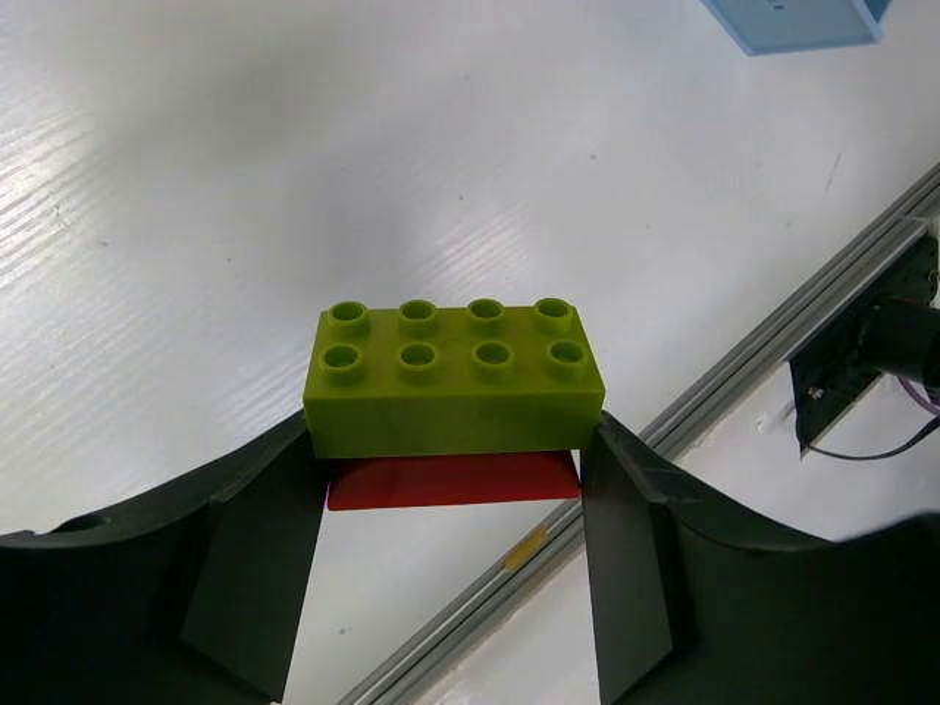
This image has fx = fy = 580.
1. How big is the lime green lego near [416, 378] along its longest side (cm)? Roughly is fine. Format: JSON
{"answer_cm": 6}
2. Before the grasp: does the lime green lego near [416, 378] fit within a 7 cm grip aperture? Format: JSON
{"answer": true}
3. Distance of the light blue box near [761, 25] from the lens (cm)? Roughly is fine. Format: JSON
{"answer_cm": 31}
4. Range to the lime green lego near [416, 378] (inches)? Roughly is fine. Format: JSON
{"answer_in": 5}
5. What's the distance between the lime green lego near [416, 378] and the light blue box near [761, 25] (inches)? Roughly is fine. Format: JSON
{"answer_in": 13}
